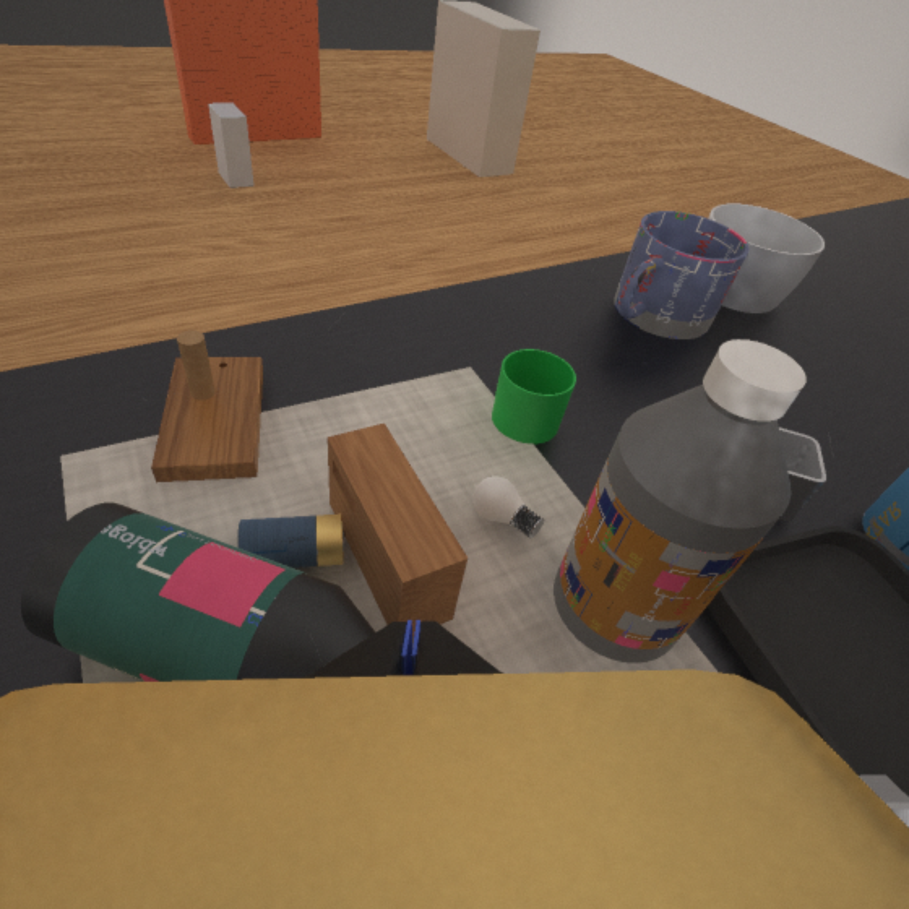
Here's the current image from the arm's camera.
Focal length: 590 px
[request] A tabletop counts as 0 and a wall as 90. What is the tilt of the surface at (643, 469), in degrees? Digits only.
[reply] 56
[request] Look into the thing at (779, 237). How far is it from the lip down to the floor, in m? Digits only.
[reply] 0.063
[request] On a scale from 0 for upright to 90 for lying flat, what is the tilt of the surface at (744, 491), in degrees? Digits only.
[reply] 35
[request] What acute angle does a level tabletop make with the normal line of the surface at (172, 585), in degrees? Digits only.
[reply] 80
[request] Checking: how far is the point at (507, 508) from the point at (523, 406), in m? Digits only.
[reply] 0.078
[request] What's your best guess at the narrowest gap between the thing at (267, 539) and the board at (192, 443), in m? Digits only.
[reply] 0.045
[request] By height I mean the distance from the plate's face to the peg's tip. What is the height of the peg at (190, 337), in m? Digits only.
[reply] 0.041
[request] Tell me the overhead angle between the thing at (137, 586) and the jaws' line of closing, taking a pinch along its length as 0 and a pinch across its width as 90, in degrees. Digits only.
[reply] 19
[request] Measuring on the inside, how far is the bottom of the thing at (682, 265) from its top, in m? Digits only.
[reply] 0.068
